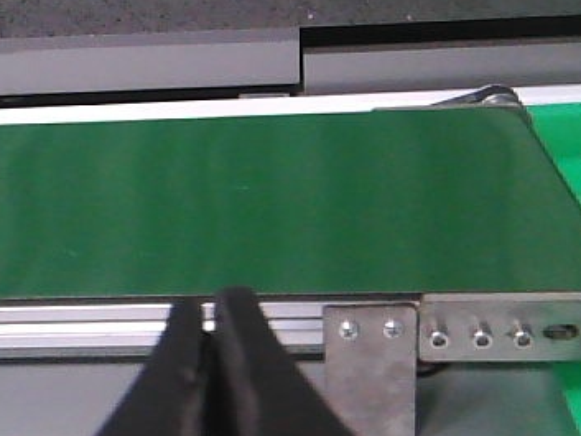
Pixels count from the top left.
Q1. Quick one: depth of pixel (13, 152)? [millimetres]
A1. About 393 mm from the camera.

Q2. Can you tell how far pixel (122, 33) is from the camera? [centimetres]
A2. 56.1 cm or so.

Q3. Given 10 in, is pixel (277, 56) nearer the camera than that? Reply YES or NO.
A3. NO

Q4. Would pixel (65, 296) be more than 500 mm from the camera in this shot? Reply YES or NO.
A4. NO

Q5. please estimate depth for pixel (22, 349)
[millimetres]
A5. I'd estimate 310 mm.

